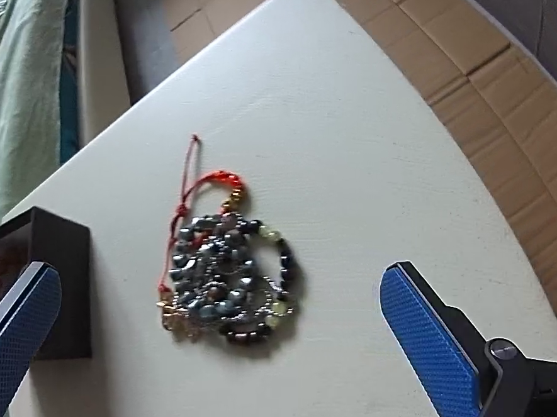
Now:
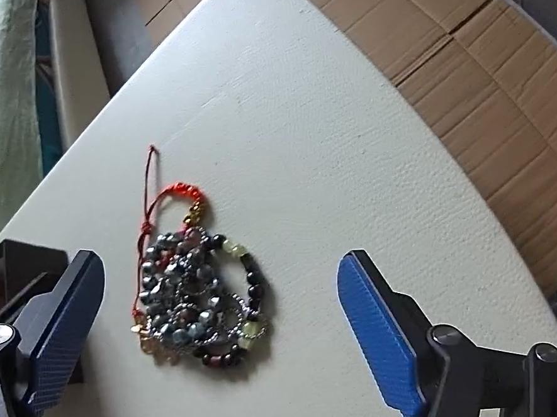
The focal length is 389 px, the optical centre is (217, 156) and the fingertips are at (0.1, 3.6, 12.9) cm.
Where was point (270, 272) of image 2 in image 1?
[303, 257]
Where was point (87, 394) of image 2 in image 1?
[93, 370]
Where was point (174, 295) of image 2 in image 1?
[204, 273]
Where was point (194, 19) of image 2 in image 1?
[245, 25]
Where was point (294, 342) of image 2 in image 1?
[320, 323]
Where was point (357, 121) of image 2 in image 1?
[394, 135]
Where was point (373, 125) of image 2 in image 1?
[409, 140]
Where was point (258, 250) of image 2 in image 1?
[293, 237]
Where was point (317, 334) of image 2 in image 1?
[343, 317]
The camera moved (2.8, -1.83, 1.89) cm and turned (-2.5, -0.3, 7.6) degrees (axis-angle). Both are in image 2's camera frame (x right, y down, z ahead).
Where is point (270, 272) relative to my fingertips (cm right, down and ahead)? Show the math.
Same point in image 1: (303, 257)
Lens distortion: small
Without the rotation = (303, 257) rotated by (2.5, 0.3, -7.6) degrees = (316, 227)
Disparity in x = 316 − 270 = 46 px
Pixels from centre = 316 − 217 = 99 px
Depth = (focal length × move right − pixels from centre × move ahead) / disparity = (389 × 2.8 − 99 × 1.89) / 46 = (1089.2 − 187.11) / 46 = 902.09 / 46 = 19.6 cm
Right of the camera ≈ 2.8 cm
Down from the camera ≈ 6.1 cm
Offset = (right, down, depth) − fingertips = (2.8, 6.1, 19.6) − (0.1, 3.6, 12.9) = (2.7, 2.5, 6.7) cm
Would the fingertips close on that exact spot? no
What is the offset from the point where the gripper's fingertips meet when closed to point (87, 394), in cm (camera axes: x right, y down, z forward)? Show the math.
Same point in image 1: (93, 370)
Lens distortion: too large to triangulate
Depth by eye ≈ 24.6 cm
Right of the camera ≈ -9.9 cm
Down from the camera ≈ 18.3 cm
Offset = (right, down, depth) − fingertips = (-9.9, 18.3, 24.6) − (0.1, 3.6, 12.9) = (-10.0, 14.7, 11.7) cm
Would the fingertips close on that exact spot? no
